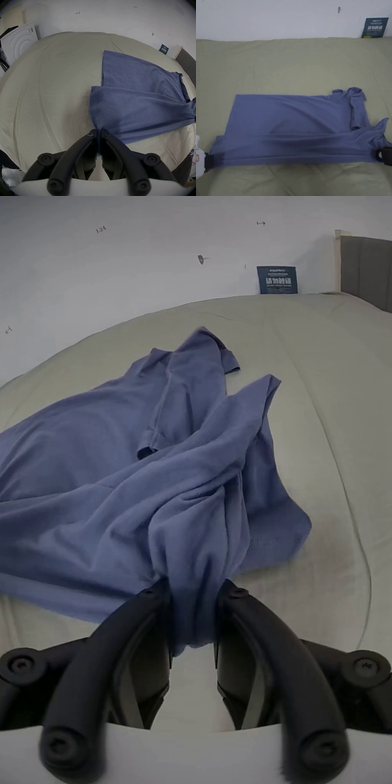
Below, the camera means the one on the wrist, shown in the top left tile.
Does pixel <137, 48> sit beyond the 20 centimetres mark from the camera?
yes

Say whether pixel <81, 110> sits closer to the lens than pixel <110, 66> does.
yes

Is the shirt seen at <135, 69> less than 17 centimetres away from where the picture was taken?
no

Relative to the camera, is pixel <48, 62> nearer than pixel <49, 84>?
no

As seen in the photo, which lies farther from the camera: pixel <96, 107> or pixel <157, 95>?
pixel <157, 95>

